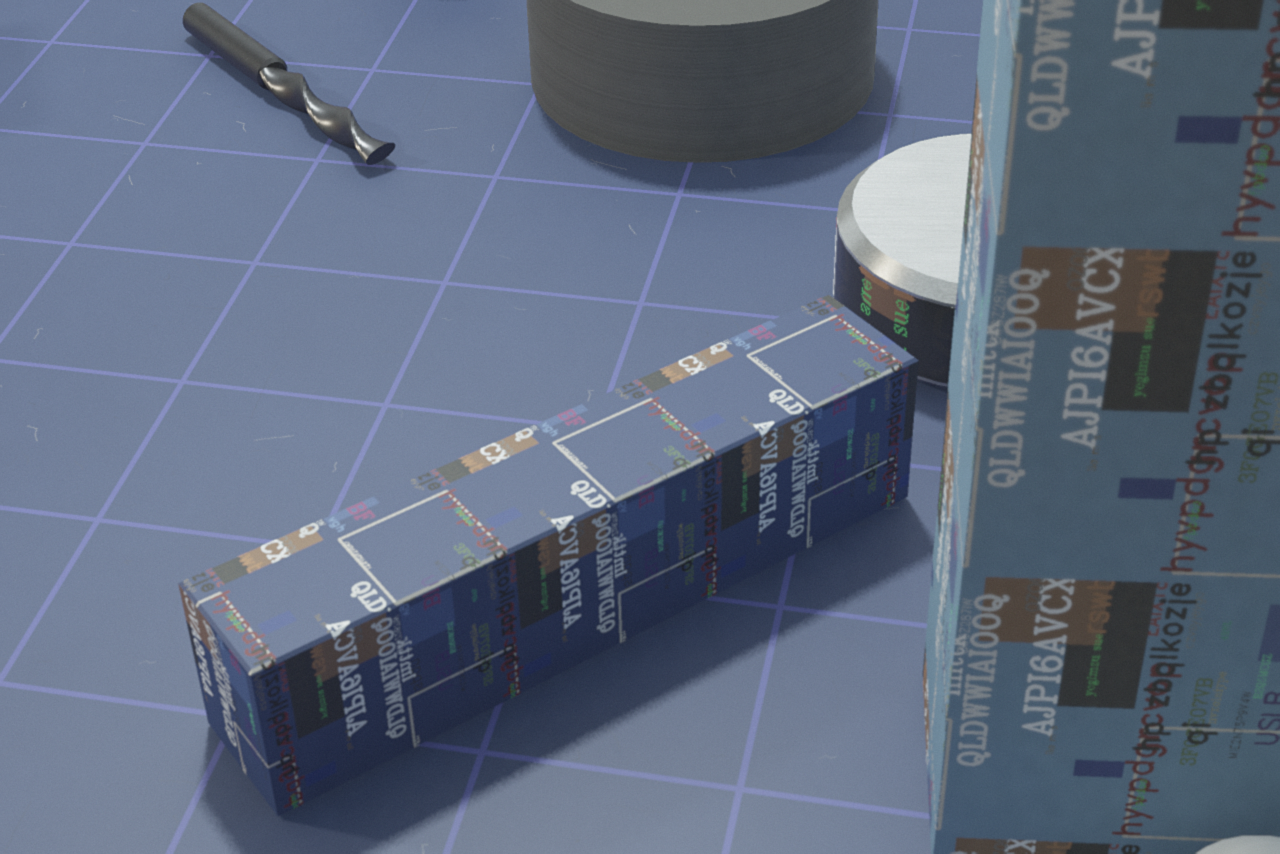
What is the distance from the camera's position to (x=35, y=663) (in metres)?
0.497

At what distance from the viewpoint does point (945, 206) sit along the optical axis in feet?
1.894

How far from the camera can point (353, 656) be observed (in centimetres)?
44.5

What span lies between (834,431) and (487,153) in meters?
0.211

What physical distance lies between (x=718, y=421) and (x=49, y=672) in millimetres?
167

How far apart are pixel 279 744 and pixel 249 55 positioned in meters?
0.323

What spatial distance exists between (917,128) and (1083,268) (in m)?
0.338

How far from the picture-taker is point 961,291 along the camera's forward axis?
40.9 centimetres

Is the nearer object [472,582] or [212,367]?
[472,582]

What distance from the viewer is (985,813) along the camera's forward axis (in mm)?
431

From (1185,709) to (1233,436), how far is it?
6.8 centimetres

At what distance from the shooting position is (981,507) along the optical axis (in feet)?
1.246

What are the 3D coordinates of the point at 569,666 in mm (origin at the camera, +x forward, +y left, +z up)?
(490, 16, -56)

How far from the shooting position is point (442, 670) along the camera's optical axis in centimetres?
46.4

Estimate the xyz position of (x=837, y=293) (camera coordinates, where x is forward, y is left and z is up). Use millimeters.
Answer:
(588, -55, 37)

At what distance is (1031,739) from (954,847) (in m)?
0.036

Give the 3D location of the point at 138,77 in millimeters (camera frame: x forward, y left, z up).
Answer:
(713, 169, 118)

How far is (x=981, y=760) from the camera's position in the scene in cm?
42.1

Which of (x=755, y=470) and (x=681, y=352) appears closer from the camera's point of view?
(x=755, y=470)

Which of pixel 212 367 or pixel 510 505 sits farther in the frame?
pixel 212 367

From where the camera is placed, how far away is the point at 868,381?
1.646ft

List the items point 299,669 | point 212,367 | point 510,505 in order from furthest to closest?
point 212,367 → point 510,505 → point 299,669

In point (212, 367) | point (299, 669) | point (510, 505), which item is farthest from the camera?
point (212, 367)
